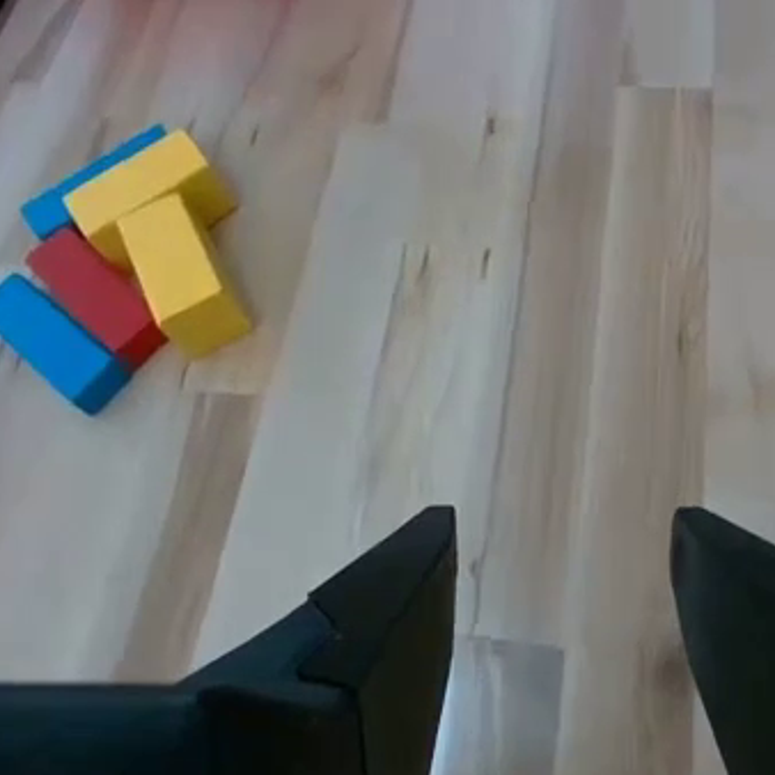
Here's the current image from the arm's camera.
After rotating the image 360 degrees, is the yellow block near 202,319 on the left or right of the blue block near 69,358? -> right
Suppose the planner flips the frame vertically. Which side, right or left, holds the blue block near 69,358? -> left
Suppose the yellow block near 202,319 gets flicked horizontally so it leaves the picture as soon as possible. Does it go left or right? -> left
